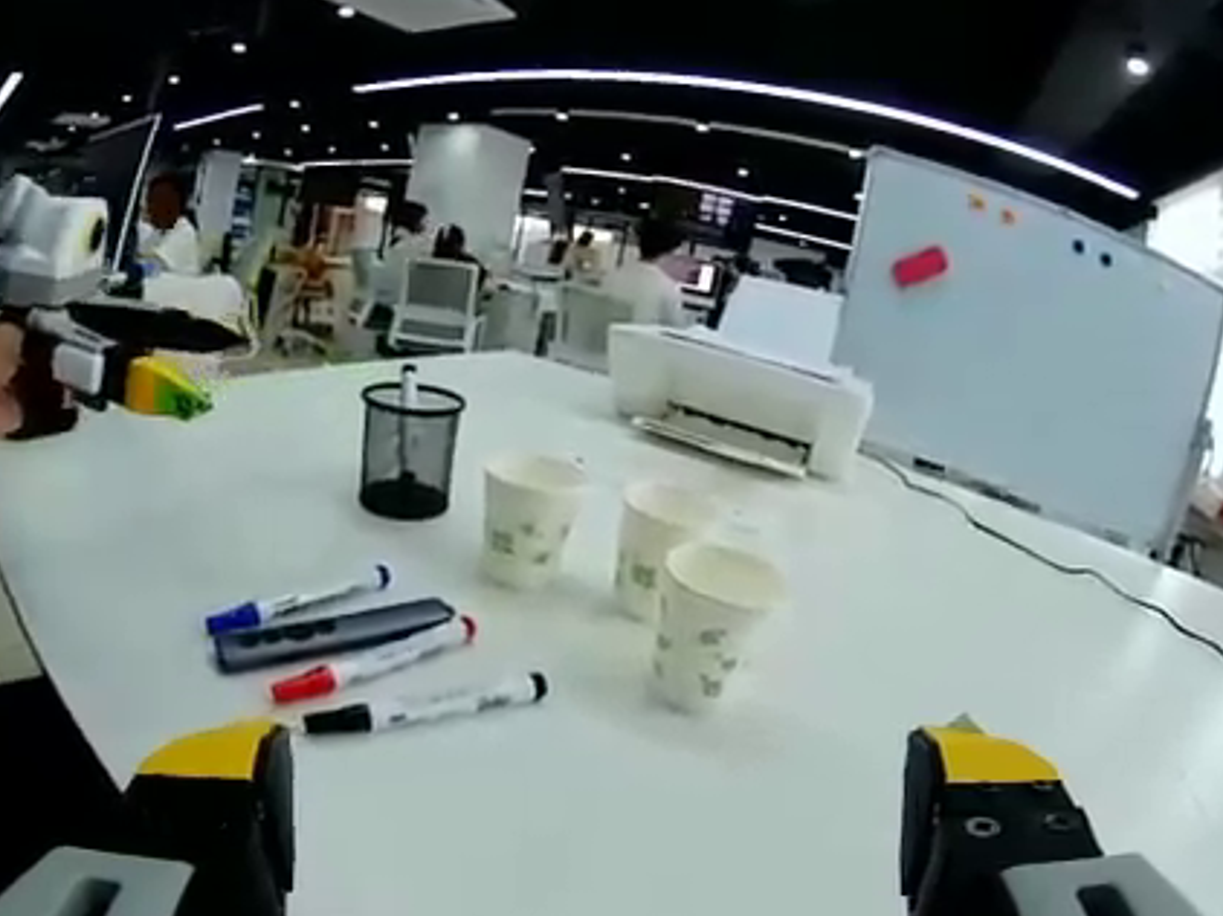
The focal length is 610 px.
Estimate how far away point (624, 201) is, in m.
4.720
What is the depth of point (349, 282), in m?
4.378
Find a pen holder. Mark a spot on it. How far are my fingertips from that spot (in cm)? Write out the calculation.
Where the fingertips would meet: at (647, 712), depth ≈ 12.8 cm
Pen holder: at (410, 442), depth ≈ 47.4 cm
Forward = object depth - fingertip depth = 47.4 - 12.8 = 34.6 cm
Right of the fingertips ≈ -16.2 cm
Down from the fingertips ≈ -7.3 cm
Total distance = sqrt(forward^2 + right^2 + down^2) = sqrt(34.6^2 + (-16.2)^2 + (-7.3)^2) = 38.9 cm
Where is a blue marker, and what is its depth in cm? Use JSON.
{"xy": [256, 613], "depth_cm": 31.1}
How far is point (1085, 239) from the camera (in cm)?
86.7
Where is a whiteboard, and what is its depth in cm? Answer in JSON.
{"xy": [1041, 369], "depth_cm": 96.8}
